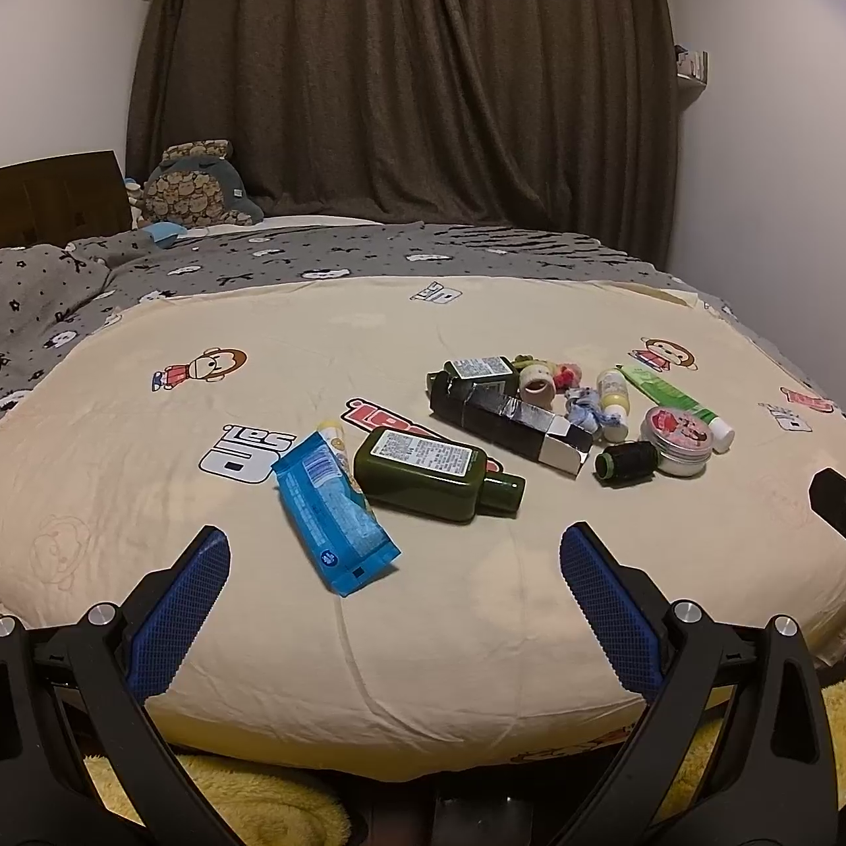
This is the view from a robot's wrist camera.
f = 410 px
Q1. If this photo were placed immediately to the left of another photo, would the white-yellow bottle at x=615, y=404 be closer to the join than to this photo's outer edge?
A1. yes

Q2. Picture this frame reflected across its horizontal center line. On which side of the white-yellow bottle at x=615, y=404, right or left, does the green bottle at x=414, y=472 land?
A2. left

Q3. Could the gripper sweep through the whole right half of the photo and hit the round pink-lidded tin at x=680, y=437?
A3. yes

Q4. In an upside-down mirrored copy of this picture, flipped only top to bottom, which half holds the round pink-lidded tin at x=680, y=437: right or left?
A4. right

